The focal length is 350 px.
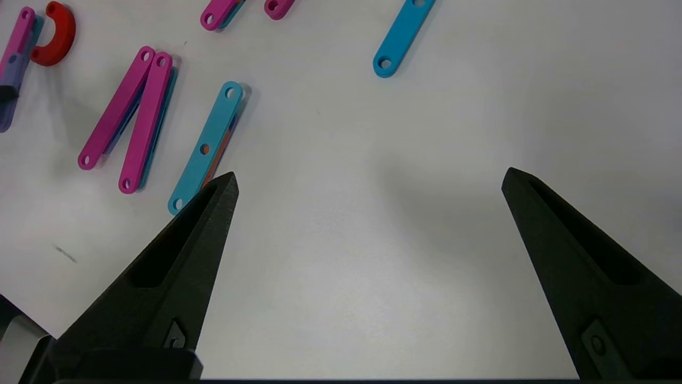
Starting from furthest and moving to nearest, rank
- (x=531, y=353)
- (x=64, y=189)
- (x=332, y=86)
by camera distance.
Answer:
(x=64, y=189) > (x=332, y=86) > (x=531, y=353)

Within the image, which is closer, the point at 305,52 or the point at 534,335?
the point at 534,335

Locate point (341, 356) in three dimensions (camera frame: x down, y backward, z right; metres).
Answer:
(0.112, -0.242, -0.002)

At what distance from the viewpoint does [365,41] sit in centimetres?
26.4

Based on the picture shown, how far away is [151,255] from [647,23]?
0.292 metres

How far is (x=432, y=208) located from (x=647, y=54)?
0.520 feet

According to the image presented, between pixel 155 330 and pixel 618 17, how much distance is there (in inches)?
11.51

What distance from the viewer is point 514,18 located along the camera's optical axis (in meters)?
0.234

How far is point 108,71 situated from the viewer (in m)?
0.339

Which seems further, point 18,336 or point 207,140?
point 18,336

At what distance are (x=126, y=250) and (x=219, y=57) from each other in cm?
19.1

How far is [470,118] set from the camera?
23.6 centimetres

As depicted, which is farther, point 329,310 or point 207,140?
point 207,140

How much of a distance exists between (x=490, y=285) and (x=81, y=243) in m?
0.361

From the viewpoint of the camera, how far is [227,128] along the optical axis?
0.280m

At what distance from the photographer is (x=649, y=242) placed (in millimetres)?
199

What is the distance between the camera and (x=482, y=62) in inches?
9.34

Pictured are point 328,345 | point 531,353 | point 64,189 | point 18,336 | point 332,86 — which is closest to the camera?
point 531,353

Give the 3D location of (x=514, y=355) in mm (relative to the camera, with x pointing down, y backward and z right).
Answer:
(97, -212, 105)

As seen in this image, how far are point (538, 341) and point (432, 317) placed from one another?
0.207 ft

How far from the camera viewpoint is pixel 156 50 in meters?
0.323

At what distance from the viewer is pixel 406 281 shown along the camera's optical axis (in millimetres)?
235

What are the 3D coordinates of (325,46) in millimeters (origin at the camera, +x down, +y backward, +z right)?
(-119, -273, -14)
